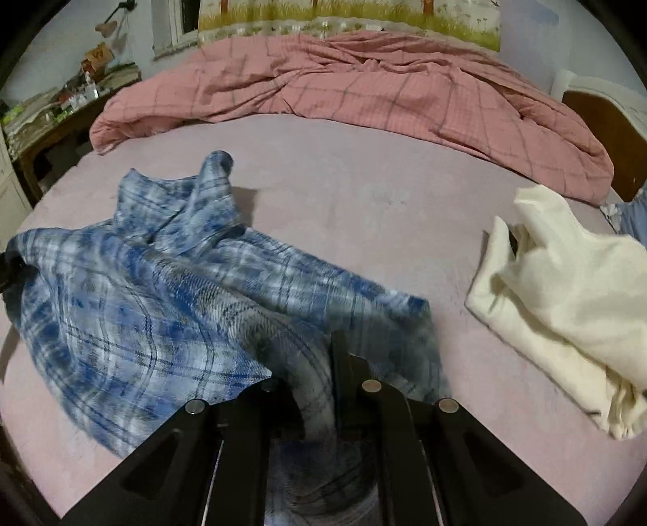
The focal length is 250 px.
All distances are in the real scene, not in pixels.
Straight-line distance, the spot at pixel (481, 202) to the spot at pixel (330, 202): 22.3 centimetres.
Measured from the camera, the spot at pixel (312, 67) is 48.8 centimetres away.
The scene depth at the spot at pixel (364, 107) is 42.4 centimetres.
The spot at pixel (290, 99) is at a depth of 48.5 centimetres.
The spot at pixel (489, 281) and the spot at pixel (364, 107) are 42.7 centimetres apart.
